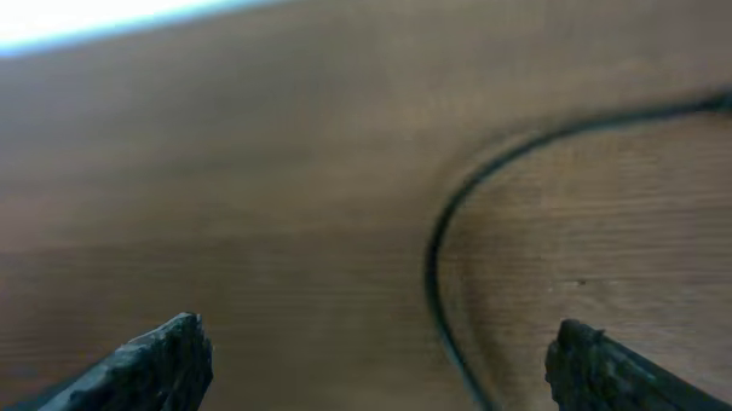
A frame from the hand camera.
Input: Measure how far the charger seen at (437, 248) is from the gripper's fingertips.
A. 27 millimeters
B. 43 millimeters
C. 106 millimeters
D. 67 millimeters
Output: D.
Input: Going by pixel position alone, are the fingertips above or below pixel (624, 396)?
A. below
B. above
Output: B.
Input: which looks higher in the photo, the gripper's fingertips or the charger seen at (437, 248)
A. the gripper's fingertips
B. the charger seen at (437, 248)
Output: B.
